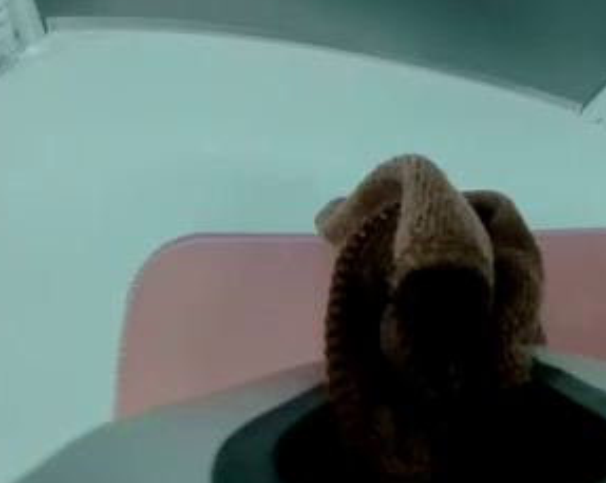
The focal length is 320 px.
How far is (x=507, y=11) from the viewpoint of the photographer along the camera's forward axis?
7.05 inches

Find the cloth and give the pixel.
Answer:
(419, 277)

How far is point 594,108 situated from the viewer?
0.764ft

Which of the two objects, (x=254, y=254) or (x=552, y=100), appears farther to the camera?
(x=552, y=100)

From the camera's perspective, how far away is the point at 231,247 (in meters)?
0.144

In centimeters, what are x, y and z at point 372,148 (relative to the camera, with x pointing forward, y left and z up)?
(18.4, -3.9, 5.5)

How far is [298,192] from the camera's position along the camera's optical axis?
0.162 meters

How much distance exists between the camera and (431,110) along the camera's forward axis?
21.2cm

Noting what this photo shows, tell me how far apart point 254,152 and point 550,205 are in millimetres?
189

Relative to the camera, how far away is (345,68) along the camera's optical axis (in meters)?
0.231

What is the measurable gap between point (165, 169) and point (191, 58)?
10.9 centimetres

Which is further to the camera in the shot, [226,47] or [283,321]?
[226,47]

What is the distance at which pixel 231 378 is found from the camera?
11.6 centimetres

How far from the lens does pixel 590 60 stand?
192mm

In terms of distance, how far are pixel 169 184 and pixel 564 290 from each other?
210 millimetres

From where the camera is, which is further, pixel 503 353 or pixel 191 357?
pixel 191 357

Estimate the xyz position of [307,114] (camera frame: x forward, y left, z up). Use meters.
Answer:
(0.196, 0.001, 0.078)

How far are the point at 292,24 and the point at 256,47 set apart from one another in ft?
0.107
